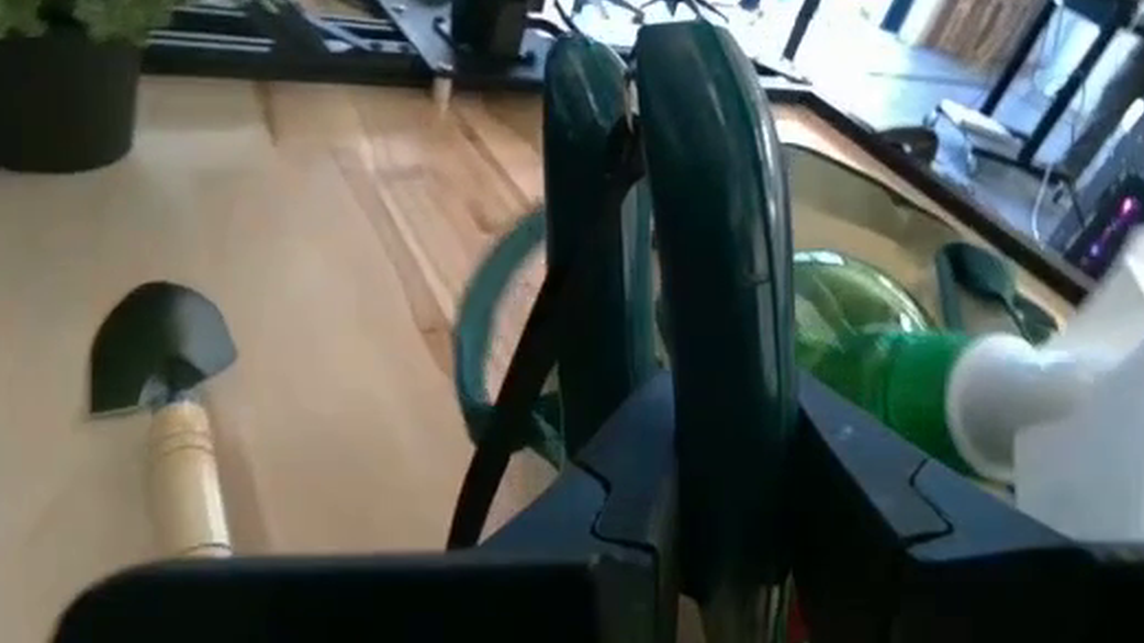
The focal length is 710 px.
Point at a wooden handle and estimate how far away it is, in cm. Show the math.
Position in the image: (183, 479)
Edge pixels: (150, 487), (218, 476)
Size in pixels = √((218 − 150)² + (487 − 476)²) = 69 px
Real size ≈ 2.1 cm
Depth = focal length × real size ÷ size in pixels = 710 × 2.1 ÷ 69 = 21.6 cm
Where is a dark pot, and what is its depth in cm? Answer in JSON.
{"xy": [42, 88], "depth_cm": 29.9}
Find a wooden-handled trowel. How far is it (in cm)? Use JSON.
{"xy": [163, 347], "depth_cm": 26.2}
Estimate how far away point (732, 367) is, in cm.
7.6
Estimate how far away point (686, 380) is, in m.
0.08
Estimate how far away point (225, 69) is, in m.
0.43
